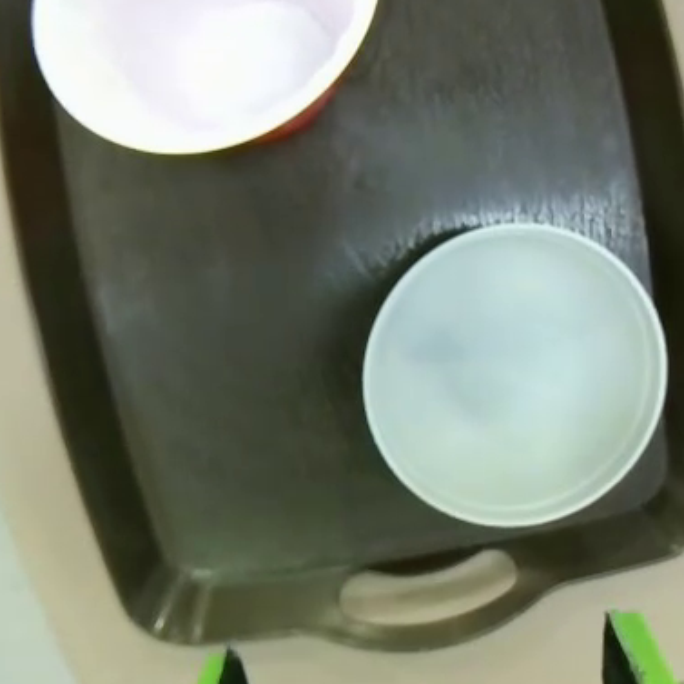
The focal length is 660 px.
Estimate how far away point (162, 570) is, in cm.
29.8
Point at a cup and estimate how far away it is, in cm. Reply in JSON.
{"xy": [205, 35], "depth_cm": 22.9}
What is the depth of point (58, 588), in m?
0.299
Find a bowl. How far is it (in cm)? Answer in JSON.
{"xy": [516, 371], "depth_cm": 26.7}
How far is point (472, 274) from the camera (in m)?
0.256
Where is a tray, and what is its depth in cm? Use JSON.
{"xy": [216, 345], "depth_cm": 27.4}
